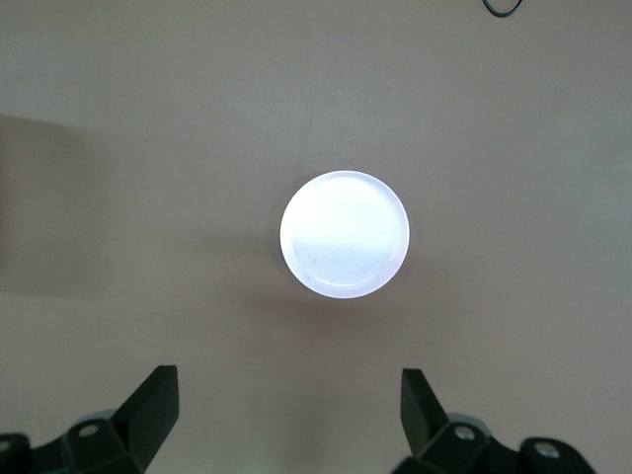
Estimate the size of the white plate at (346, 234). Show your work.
Real span ≈ 18.3 cm
Opposite edges: (280, 234), (409, 234)
Span in pixels = 409 - 280 = 129 px
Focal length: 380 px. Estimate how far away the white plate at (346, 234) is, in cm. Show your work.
Distance from the camera = focal length · real span / span in pixels = 380 · 18.3 / 129 = 53.9 cm
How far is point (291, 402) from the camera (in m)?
0.60
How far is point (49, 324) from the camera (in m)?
0.58
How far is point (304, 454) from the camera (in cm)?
61.8
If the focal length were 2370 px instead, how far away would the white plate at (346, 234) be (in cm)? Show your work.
Distance from the camera = focal length · real span / span in pixels = 2370 · 18.3 / 129 = 336.2 cm
